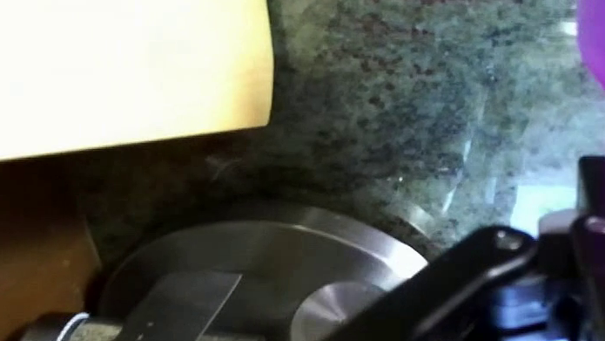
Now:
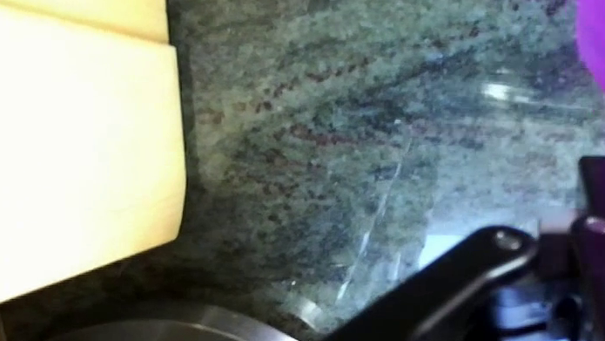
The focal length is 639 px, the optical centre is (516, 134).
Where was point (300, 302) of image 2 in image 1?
[408, 204]
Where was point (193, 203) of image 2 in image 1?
[283, 88]
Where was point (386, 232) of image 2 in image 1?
[506, 112]
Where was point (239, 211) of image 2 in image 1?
[336, 94]
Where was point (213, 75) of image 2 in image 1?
out of view
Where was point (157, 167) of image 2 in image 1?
[241, 30]
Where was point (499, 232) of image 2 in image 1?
on the gripper
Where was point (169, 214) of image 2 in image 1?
[258, 93]
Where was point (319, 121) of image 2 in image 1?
out of view
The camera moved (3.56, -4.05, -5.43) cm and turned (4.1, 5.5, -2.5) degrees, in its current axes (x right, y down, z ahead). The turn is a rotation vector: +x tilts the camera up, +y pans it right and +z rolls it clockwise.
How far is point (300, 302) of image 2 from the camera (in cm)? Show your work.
Match in image 1: (408, 204)
Lens distortion: small
Corrected for the turn = (408, 204) rotated by (-4.1, -5.5, 2.5) degrees = (338, 246)
Disparity in y = 246 - 302 = -56 px
Pixels from centre = 246 - 134 = 112 px
Depth = (focal length × move down - pixels from centre × move ahead) / disparity = (639 × (-4.05) - 112 × (-5.43)) / (-56) = (-2587.95 - (-608.16)) / (-56) = -1979.79 / (-56) = 35.4 cm
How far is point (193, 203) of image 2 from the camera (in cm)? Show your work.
Match in image 1: (283, 88)
Lens distortion: small
Corrected for the turn = (283, 88) rotated by (-4.1, -5.5, 2.5) degrees = (213, 121)
Disparity in y = 121 - 203 = -82 px
Pixels from centre = 121 - 134 = -13 px
Depth = (focal length × move down - pixels from centre × move ahead) / disparity = (639 × (-4.05) - (-13) × (-5.43)) / (-82) = (-2587.95 - 70.59) / (-82) = -2658.54 / (-82) = 32.4 cm
